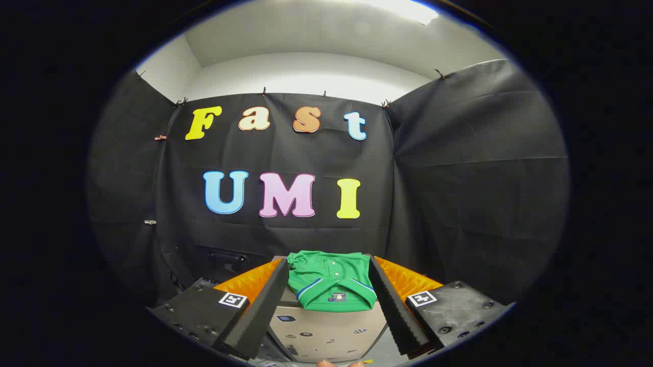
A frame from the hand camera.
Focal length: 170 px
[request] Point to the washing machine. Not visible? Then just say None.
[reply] None
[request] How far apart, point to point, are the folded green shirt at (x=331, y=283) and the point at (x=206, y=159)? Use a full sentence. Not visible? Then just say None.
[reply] The folded green shirt at (x=331, y=283) and the point at (x=206, y=159) are 1187mm apart.
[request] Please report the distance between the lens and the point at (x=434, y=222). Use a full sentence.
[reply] The photo places the point at (x=434, y=222) at a depth of 832mm.
